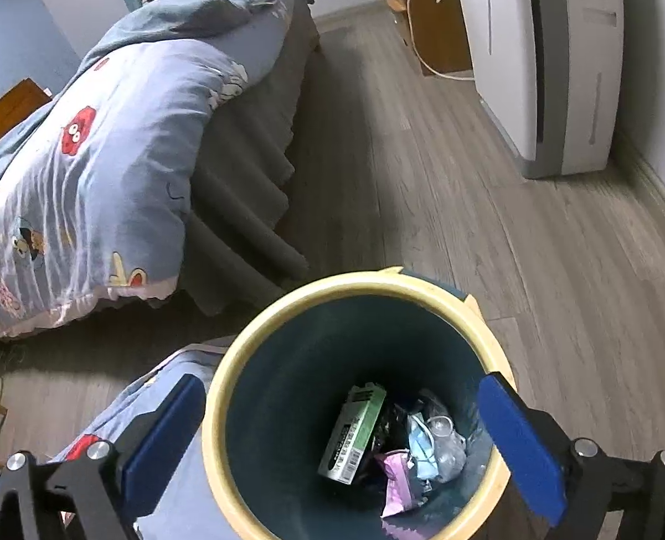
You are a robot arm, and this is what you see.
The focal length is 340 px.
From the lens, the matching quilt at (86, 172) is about 31 centimeters away.
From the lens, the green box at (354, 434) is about 37 centimeters away.
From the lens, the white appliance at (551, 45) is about 40 centimeters away.
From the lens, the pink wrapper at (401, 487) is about 35 centimeters away.
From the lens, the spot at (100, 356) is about 78 centimeters away.
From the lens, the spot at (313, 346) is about 35 centimeters away.
